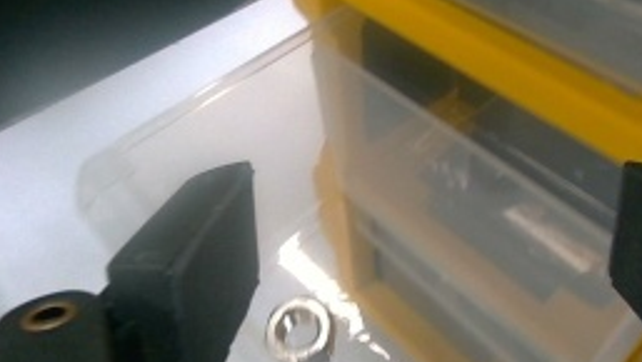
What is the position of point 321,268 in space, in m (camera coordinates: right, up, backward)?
(0.001, -0.053, -0.336)

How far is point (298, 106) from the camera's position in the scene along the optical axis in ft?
0.60

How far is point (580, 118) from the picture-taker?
0.380 ft

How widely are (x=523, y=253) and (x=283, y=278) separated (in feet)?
0.63

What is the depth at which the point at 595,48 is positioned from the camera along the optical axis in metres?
0.11

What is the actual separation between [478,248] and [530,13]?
0.09 metres

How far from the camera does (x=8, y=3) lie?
1.453ft

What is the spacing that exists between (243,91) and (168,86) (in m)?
0.33

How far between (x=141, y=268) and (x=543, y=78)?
9.4 centimetres

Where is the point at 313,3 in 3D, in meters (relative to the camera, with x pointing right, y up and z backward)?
(-0.002, 0.054, -0.167)

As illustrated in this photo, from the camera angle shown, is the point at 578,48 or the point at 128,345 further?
the point at 578,48

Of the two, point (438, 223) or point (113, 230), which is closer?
point (113, 230)

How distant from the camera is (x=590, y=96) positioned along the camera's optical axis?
11.3 centimetres

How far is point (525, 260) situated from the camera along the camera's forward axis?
17.0 centimetres

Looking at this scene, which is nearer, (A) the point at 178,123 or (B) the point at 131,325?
(B) the point at 131,325

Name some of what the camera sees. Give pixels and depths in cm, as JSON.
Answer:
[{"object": "nut", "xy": [301, 333], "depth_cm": 18.3}]

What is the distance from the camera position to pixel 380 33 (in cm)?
17.6

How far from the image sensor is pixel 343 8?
0.17 m
